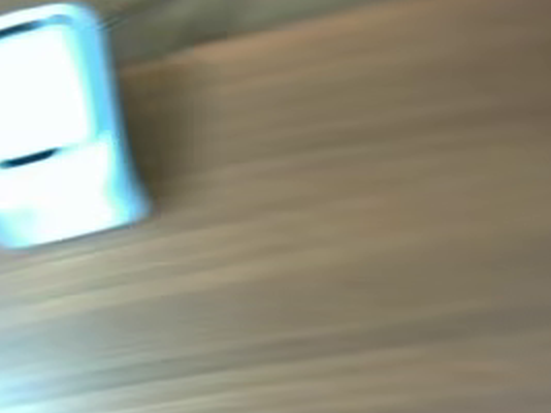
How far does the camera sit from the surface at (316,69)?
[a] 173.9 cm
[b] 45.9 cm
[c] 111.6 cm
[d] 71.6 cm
[b] 45.9 cm
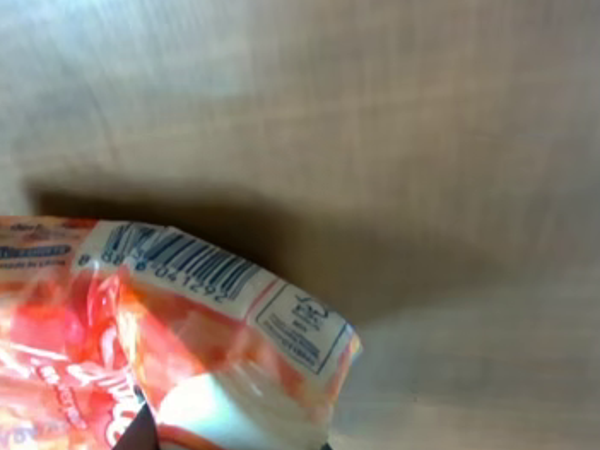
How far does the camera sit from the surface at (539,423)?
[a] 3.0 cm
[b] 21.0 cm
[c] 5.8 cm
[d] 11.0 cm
[d] 11.0 cm
